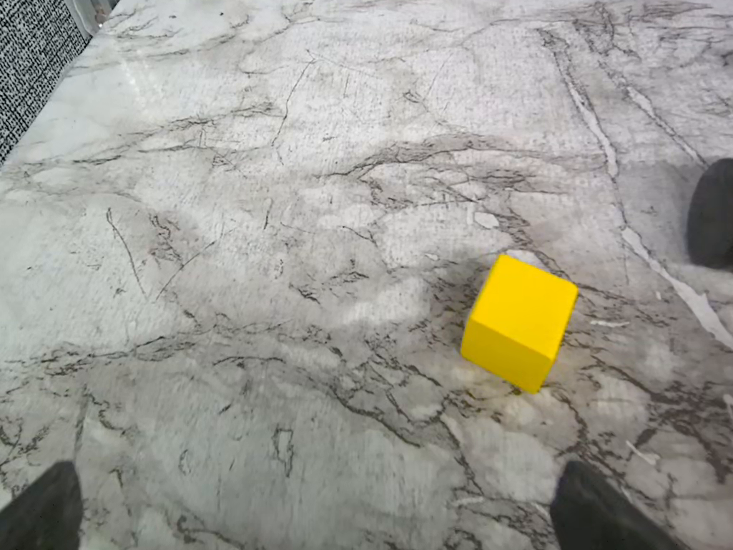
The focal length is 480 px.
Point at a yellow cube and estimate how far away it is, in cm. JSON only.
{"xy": [524, 306], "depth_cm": 16.6}
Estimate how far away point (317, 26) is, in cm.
34.0
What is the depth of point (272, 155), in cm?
26.5
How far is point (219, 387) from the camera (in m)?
0.192
